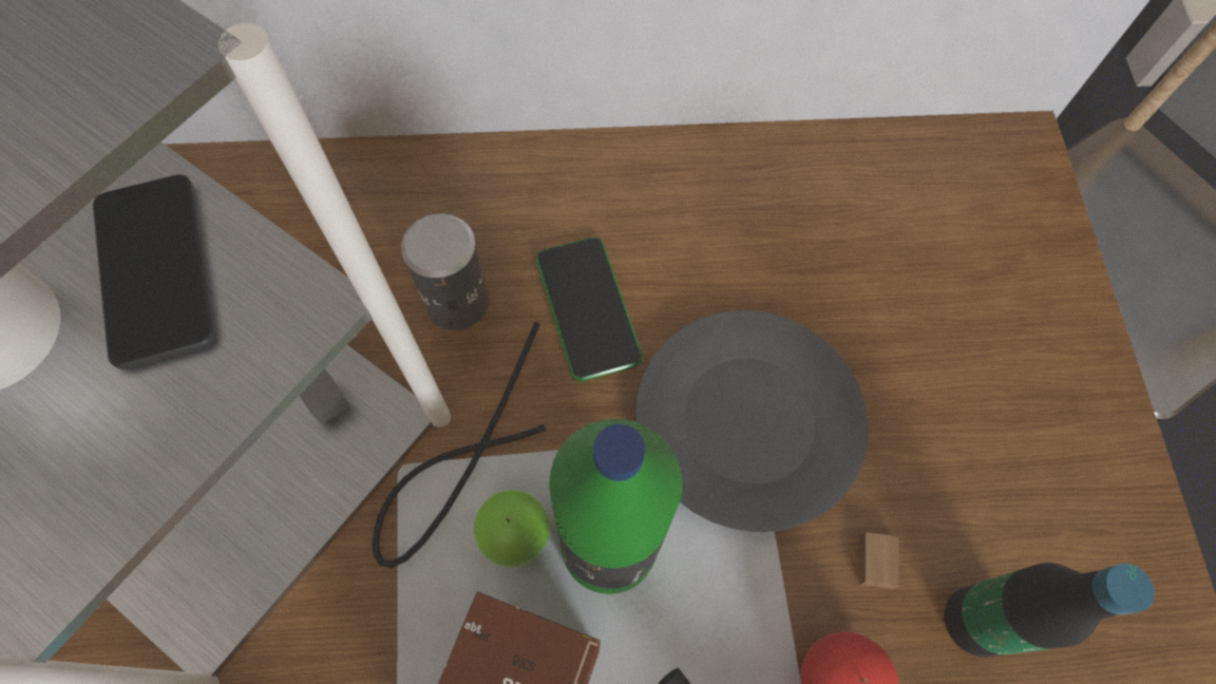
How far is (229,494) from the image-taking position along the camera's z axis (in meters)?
0.768

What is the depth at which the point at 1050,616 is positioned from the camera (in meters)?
0.595

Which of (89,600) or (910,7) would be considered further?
(910,7)

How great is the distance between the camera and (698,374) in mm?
830

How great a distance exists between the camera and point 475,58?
0.842 meters

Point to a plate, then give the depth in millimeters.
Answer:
(756,419), 814 millimeters

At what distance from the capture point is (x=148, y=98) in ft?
1.120

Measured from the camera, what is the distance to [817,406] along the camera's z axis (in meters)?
0.818

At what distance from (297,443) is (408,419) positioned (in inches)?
4.12

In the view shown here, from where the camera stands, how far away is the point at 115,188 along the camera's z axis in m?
0.610

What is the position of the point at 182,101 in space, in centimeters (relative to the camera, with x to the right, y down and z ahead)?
(-17.5, -9.9, 34.6)

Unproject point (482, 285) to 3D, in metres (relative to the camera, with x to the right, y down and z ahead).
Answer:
(-0.122, -0.055, 0.812)

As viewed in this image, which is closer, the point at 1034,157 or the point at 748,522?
the point at 748,522

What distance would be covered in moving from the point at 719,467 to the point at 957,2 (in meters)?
0.505

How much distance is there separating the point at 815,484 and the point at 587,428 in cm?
31.4

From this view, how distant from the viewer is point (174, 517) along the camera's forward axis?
1.706 feet

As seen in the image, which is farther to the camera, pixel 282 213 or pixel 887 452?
pixel 282 213

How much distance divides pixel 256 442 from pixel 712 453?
429mm
